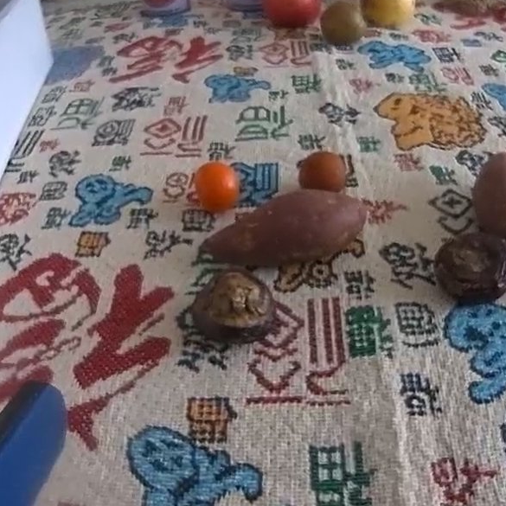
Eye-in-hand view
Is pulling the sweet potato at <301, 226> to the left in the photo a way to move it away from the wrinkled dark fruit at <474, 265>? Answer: Yes.
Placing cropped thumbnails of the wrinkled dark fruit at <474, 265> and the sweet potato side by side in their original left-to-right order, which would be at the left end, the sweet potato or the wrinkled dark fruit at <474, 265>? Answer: The sweet potato.
